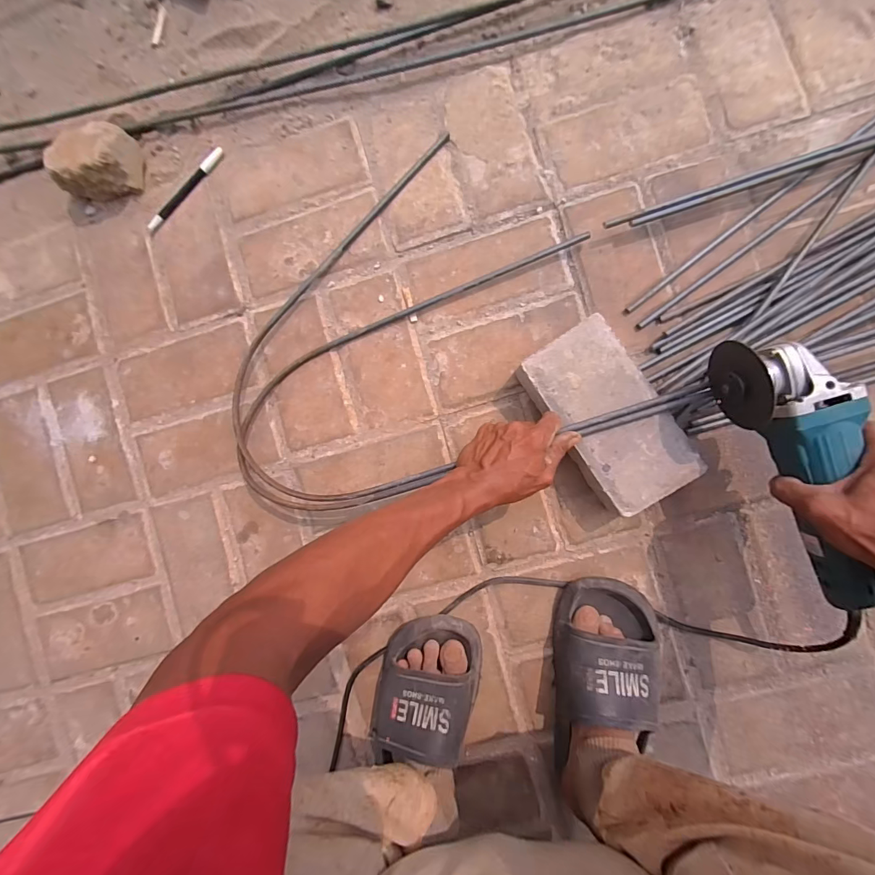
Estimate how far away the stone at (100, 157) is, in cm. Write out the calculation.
Edges: (43, 161), (145, 161)
Actual size ≈ 13.7 cm
Apparent size = 145 − 43 = 102 px
Focal length ≈ 390 px
Depth = focal length × actual size / apparent size = 390 × 13.7 / 102 = 52.4 cm
